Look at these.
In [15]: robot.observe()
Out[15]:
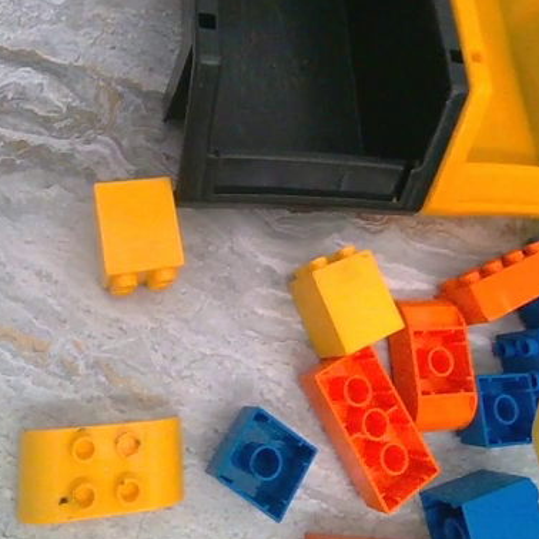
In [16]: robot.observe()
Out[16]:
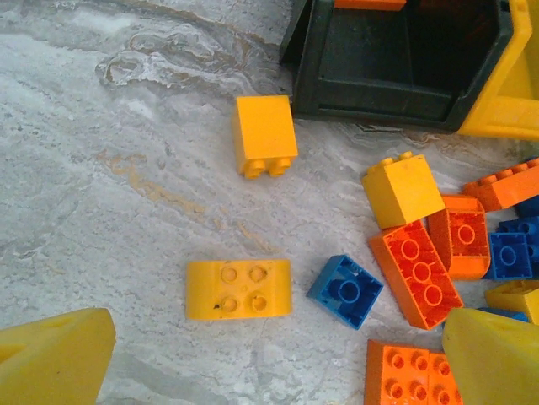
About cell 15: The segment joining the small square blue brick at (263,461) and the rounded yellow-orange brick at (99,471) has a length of 6.5 cm.
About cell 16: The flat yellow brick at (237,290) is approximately 3.1 cm in width.
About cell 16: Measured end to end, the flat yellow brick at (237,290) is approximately 6.1 cm.
